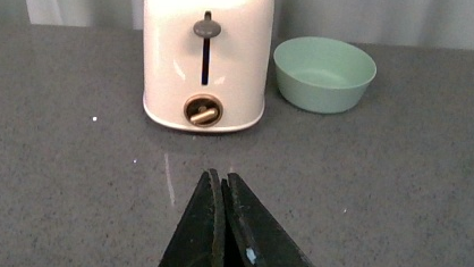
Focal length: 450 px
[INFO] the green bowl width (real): 11 centimeters
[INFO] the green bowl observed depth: 59 centimeters
